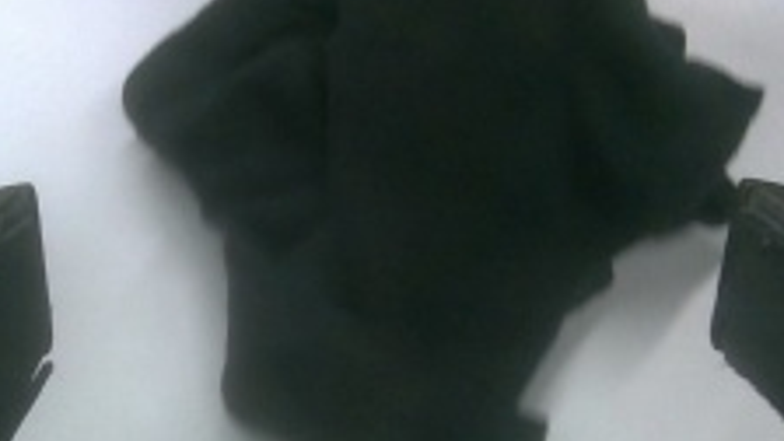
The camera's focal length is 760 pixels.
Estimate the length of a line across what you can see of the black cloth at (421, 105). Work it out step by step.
True size ≈ 13.8 cm
Endpoints: (211, 1), (668, 229)
Apparent size = √((668 − 211)² + (229 − 1)²) = 511 px
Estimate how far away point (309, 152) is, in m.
0.189
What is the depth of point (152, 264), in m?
0.207
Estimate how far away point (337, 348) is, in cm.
15.9
